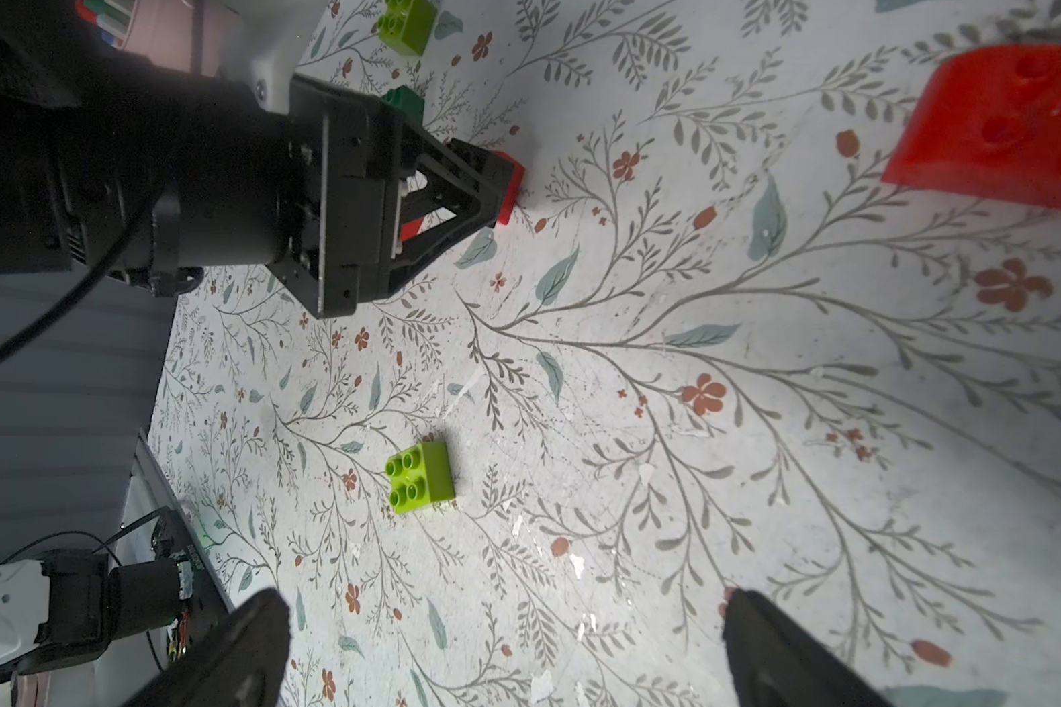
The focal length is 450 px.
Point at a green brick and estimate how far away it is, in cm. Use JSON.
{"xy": [418, 470], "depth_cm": 25.6}
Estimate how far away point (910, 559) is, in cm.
14.0
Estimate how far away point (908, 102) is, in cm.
15.2
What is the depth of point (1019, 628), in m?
0.124
